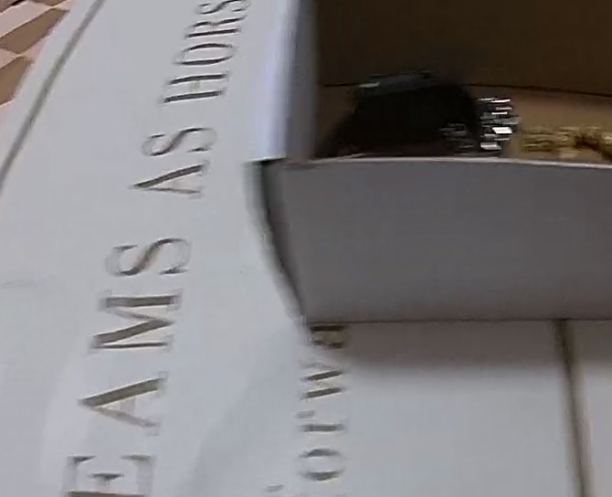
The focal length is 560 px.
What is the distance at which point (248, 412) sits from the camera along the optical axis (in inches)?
6.18

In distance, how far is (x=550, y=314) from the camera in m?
0.162

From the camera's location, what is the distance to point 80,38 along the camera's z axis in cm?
30.0

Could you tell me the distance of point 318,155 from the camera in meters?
0.191

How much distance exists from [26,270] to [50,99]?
0.113m

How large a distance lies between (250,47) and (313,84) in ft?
0.265

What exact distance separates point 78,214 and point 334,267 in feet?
0.396

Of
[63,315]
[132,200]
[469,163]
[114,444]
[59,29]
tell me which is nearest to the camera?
[469,163]

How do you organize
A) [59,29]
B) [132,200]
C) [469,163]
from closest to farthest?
[469,163], [132,200], [59,29]

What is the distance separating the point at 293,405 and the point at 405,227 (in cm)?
6.2

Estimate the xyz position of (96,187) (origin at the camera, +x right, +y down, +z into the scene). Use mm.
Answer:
(-85, -27, 220)

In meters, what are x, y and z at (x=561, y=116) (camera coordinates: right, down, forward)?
(0.107, -0.060, 0.218)

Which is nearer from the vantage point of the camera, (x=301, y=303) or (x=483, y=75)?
(x=301, y=303)

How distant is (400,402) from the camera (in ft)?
0.506

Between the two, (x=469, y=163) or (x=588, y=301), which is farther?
(x=588, y=301)

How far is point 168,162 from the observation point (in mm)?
223

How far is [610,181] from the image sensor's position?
11.1cm

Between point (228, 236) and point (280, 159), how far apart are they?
8.4cm

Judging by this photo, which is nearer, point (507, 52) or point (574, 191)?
point (574, 191)

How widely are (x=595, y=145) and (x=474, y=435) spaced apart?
132 mm

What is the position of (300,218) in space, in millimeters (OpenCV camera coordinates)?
(-1, -7, 129)

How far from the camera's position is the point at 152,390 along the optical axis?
0.538 feet

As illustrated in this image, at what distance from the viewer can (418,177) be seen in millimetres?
115
